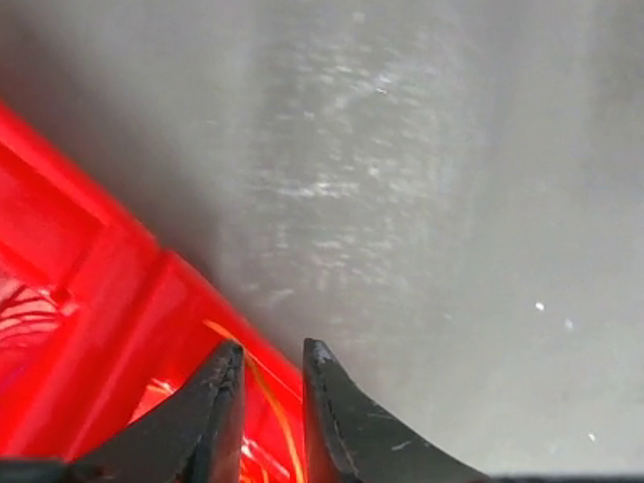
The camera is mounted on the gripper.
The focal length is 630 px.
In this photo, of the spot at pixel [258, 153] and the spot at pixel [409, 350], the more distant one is the spot at pixel [409, 350].
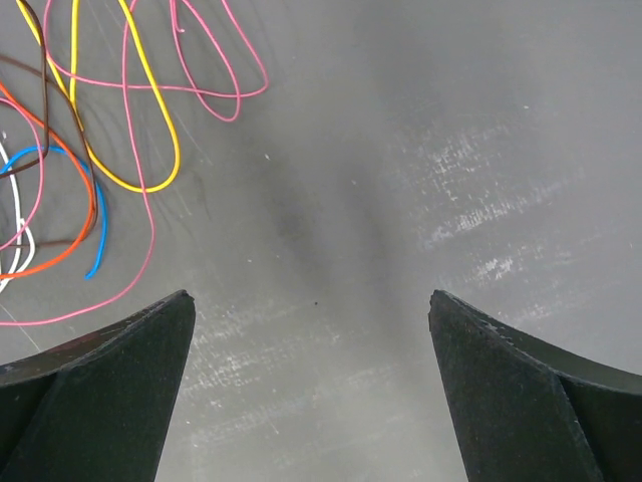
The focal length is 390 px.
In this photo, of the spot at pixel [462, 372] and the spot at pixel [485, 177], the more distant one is the spot at pixel [485, 177].
